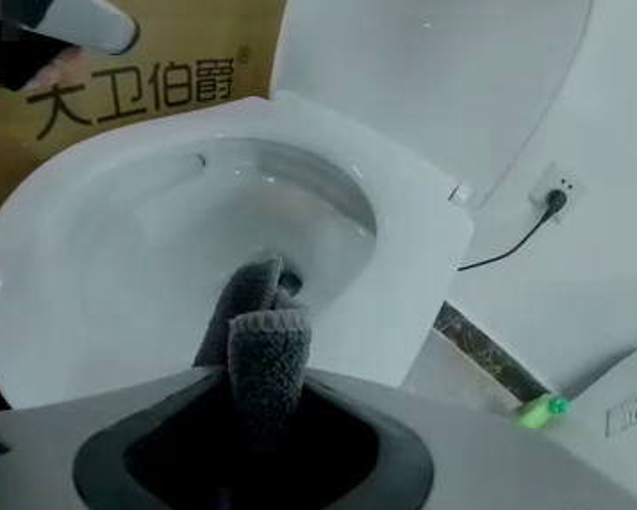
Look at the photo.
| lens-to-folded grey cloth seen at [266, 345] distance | 8.3 cm |
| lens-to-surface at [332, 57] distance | 31.9 cm |
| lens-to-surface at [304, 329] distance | 8.9 cm |
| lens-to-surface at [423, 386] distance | 62.4 cm |
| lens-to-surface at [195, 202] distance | 34.4 cm |
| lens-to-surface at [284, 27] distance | 31.7 cm |
